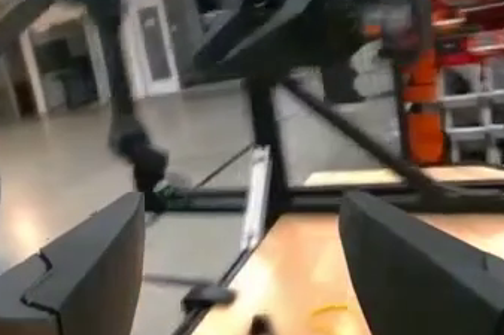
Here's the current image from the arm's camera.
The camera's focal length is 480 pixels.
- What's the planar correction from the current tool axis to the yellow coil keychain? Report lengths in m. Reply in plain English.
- Slide 0.112m to the right and 0.286m down.
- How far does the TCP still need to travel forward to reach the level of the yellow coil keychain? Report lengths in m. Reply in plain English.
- I'd say 0.269m.
